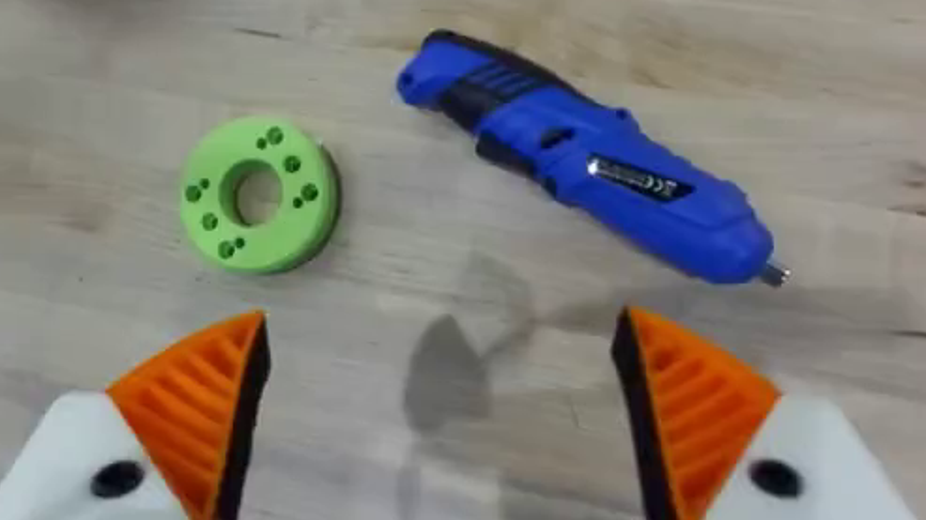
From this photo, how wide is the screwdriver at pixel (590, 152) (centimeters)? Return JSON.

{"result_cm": 5.5}

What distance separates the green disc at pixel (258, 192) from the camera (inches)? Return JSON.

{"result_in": 15.8}

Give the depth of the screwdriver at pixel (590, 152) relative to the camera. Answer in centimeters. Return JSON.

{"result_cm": 33.2}

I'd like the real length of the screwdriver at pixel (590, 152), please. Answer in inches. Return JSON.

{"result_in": 8.0}

